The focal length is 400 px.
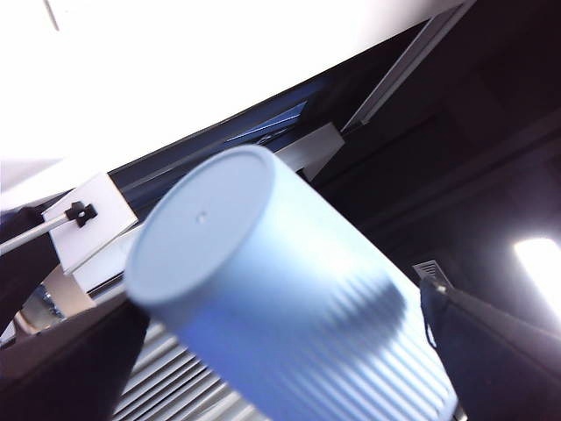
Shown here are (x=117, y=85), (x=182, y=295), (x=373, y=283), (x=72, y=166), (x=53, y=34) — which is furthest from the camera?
(x=72, y=166)

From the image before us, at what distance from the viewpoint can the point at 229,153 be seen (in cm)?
13.5

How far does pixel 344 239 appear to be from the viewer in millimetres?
127

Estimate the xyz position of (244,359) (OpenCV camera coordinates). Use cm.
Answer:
(-1.2, 4.3, 11.5)

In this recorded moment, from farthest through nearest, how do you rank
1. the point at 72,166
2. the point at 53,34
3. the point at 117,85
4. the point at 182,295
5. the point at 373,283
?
the point at 72,166, the point at 117,85, the point at 53,34, the point at 373,283, the point at 182,295

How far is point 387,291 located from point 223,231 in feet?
0.18

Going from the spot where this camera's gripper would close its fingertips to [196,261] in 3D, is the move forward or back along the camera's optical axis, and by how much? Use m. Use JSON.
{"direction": "back", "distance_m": 0.024}

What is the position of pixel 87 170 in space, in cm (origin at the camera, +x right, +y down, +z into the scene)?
(-53.8, -10.9, 107.7)

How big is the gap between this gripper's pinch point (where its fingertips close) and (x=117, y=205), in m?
0.96

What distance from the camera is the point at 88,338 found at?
94mm

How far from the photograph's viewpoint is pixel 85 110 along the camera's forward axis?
95.6cm

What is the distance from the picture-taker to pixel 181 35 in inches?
36.98

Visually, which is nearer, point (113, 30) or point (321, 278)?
point (321, 278)

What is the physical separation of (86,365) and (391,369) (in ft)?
0.27

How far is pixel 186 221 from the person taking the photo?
12.3 cm

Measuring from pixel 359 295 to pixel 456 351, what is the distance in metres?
0.03

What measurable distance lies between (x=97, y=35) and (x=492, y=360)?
0.97 m

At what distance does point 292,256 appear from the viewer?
111 mm

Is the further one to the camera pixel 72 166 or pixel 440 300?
pixel 72 166

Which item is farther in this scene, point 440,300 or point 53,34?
point 53,34

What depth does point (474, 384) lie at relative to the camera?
0.10 m

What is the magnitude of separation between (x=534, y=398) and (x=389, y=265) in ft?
0.21

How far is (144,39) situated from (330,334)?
3.157ft

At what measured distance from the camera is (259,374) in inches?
4.60

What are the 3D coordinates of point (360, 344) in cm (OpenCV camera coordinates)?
(2.2, 3.9, 11.8)

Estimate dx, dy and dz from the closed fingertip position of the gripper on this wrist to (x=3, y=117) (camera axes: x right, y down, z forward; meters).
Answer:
(-0.631, -0.237, 0.756)

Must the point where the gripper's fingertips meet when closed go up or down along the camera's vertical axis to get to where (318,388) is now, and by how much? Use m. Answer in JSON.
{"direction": "down", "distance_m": 0.025}
